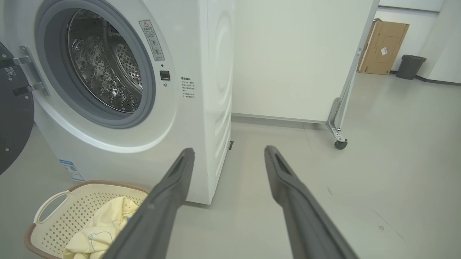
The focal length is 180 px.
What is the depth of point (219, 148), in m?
0.64
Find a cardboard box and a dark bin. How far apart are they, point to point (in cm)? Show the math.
Cardboard box: pixel (383, 46), depth ≈ 230.5 cm
Dark bin: pixel (410, 67), depth ≈ 232.7 cm
Difference across the image ≈ 48.3 cm
Depth difference = 232.7 - 230.5 = 2.2 cm
Total distance = √(difference across the image² + depth difference²) = √(48.3² + 2.2²) = 48.4 cm
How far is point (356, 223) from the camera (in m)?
0.58
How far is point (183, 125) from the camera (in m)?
0.44
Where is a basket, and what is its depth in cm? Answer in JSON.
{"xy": [54, 212], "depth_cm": 45.9}
